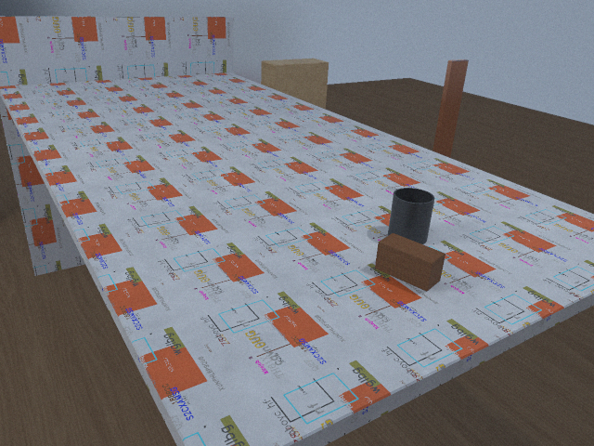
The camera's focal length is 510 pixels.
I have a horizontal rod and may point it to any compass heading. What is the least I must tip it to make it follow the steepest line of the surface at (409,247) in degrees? ~1 deg
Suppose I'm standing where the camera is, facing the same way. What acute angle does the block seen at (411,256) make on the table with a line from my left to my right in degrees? ~41 deg
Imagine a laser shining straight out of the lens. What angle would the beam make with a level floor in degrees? ~26 deg
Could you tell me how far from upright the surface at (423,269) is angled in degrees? ~0 deg
